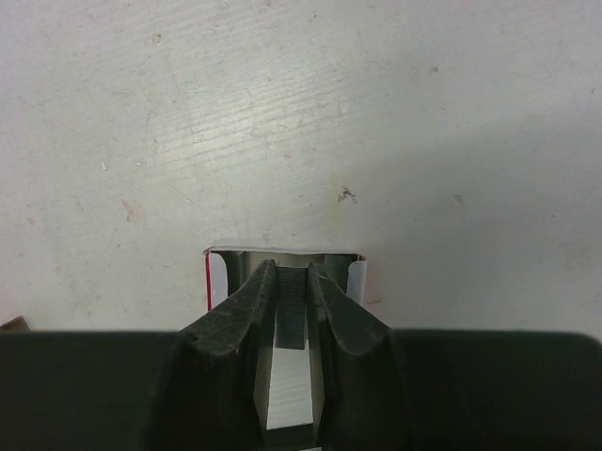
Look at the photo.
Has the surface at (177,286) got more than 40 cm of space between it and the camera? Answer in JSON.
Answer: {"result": false}
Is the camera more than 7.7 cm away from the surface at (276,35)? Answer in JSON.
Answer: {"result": true}
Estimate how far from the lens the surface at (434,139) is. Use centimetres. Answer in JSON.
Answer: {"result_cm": 15.1}
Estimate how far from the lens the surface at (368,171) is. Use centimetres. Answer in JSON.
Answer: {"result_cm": 15.6}
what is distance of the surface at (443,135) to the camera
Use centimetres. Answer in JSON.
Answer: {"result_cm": 15.0}
